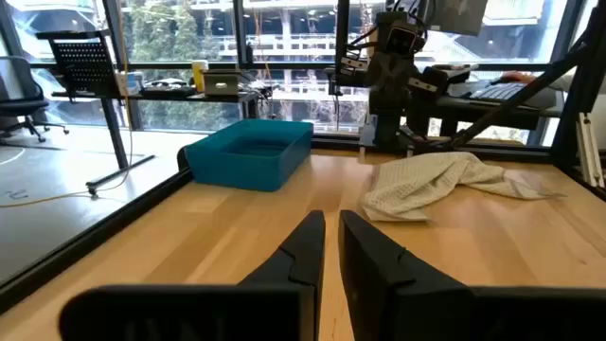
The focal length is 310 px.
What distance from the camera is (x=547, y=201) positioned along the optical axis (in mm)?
494

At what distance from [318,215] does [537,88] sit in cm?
70.7

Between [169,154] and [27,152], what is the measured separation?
1698 mm

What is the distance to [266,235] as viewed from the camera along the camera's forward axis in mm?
416

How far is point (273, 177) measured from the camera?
1.718ft

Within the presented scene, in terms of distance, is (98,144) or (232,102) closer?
(232,102)

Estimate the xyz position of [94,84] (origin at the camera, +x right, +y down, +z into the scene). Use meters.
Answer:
(-1.513, -0.634, 2.169)

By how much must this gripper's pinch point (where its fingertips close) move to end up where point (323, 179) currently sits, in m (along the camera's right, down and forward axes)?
(0.023, -0.008, 0.476)

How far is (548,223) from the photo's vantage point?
1.426 feet

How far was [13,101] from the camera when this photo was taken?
13.317 ft

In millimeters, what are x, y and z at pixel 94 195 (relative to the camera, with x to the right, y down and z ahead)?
(-1732, 181, 2486)

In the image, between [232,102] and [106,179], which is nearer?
[232,102]

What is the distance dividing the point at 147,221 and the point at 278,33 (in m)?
3.130

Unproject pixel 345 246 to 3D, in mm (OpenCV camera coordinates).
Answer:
(12, 22, 90)

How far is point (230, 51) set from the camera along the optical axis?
3277 mm

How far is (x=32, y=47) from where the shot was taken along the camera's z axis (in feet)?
13.002

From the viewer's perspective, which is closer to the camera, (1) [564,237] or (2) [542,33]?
(1) [564,237]

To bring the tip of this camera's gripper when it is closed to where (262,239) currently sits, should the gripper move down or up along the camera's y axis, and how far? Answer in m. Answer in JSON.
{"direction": "down", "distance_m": 0.068}

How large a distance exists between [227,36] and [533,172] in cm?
325.8

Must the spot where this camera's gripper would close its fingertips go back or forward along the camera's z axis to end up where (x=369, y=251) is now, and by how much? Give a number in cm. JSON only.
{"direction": "back", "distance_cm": 3.7}

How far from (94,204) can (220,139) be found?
2.230 metres

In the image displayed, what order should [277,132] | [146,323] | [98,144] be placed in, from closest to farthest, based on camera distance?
[146,323] → [277,132] → [98,144]

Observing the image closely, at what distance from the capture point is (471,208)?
47.4cm

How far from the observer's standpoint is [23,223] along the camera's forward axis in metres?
2.108

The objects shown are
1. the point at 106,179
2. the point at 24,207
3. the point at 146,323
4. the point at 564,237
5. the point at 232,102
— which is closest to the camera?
the point at 146,323

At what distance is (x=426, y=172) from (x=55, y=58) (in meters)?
2.676

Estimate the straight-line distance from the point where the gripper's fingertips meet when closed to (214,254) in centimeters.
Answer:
30.8
